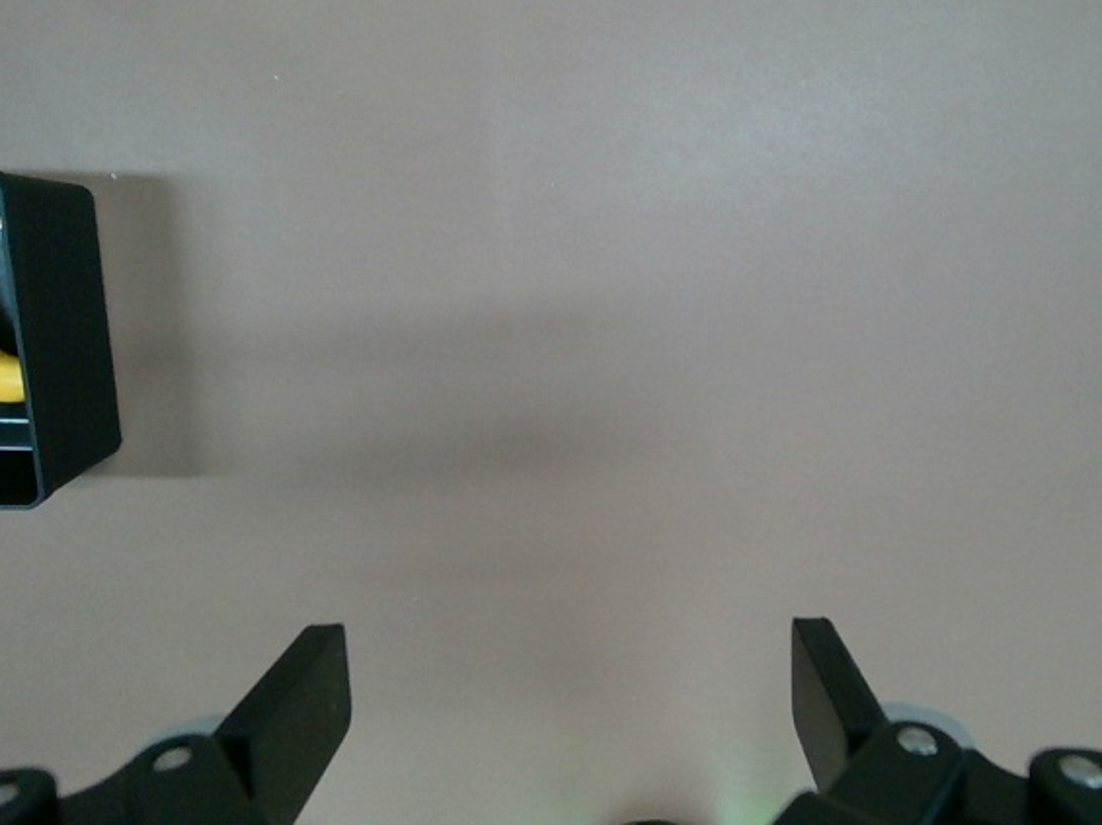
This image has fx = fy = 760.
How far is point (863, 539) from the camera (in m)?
0.643
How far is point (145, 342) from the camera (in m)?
0.627
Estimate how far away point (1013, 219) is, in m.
0.589
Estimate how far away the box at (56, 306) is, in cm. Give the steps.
True size ≈ 22.7 cm
Edge pixels: (56, 182), (56, 490)
Apparent size = 490 − 182 = 308 px
Distance = focal length × true size / apparent size = 760 × 22.7 / 308 = 56.0 cm
